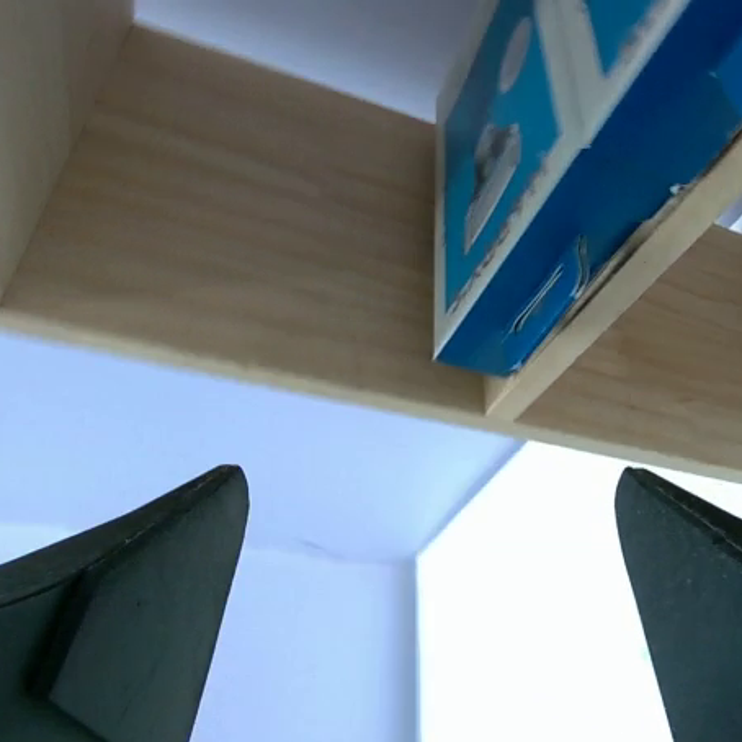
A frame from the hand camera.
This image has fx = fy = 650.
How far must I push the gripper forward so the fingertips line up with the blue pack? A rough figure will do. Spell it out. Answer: Nine centimetres.
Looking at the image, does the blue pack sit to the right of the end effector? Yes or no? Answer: Yes.
